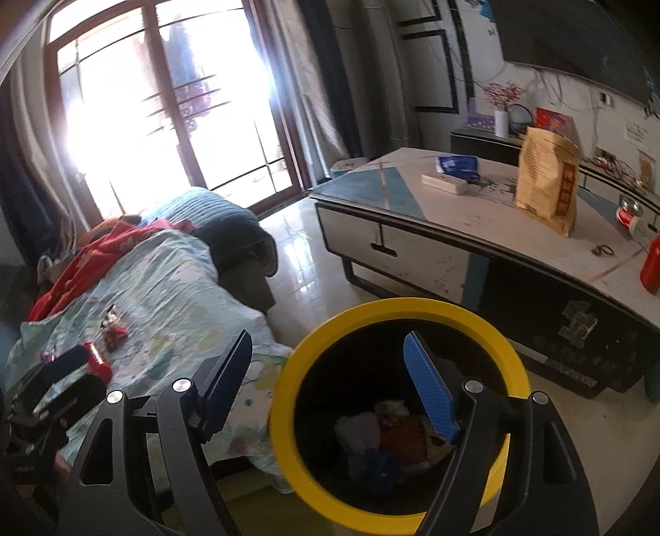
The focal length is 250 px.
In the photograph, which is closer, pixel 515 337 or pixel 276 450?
pixel 276 450

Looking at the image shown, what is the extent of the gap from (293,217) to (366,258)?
107.7cm

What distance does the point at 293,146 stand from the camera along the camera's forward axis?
1.92m

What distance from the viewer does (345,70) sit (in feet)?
5.24

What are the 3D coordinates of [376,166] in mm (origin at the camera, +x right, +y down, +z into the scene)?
(214, -460, 1038)

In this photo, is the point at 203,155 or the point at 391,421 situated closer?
the point at 391,421

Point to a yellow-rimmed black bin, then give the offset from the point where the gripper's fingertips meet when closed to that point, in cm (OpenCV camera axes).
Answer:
(396, 307), offset (8.5, 1.0, 18.2)

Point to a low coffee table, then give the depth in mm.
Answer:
[466, 214], 602 mm

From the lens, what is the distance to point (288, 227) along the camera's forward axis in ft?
5.71

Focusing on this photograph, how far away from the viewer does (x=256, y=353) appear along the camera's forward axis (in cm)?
24.6

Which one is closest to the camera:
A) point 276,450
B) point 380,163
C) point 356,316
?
point 276,450

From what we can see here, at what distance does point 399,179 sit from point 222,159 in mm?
1428

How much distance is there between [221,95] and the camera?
1.44 m

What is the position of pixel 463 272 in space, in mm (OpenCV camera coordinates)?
(366, 4, 616)

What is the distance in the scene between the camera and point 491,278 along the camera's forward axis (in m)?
0.54

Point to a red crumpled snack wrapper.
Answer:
[112, 328]

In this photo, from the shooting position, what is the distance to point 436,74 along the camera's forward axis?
1.54m

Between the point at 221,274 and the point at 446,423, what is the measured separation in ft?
2.88

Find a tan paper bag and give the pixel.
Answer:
(547, 185)

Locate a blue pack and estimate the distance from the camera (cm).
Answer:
[458, 165], 76.4 cm

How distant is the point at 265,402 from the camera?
0.702 ft

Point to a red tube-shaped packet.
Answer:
[96,357]

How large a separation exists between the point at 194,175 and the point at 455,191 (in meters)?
1.64
